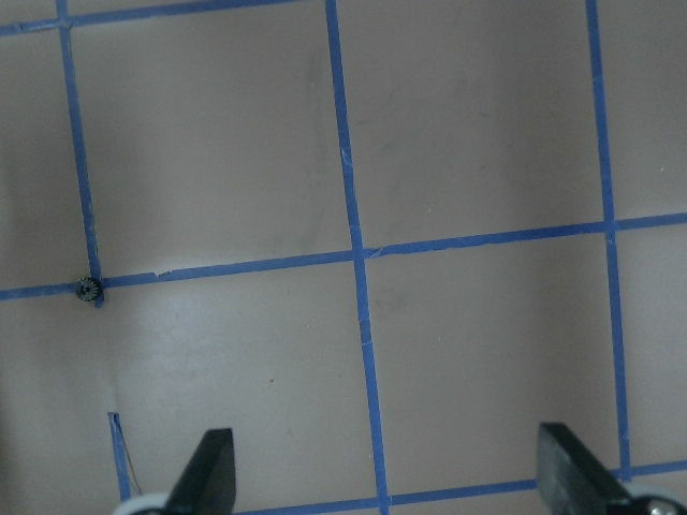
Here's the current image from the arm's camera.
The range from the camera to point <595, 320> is 19 in.
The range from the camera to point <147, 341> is 19 in.
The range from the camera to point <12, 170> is 18 in.
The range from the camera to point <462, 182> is 18 in.
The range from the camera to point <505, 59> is 18 in.
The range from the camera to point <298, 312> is 19 in.
